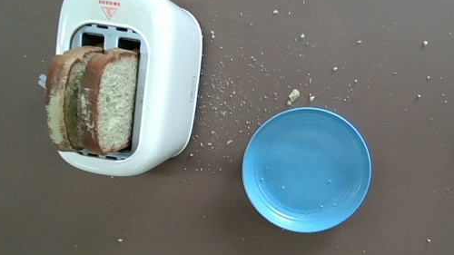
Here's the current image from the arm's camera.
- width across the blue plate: 19.6 centimeters
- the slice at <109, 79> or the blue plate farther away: the blue plate
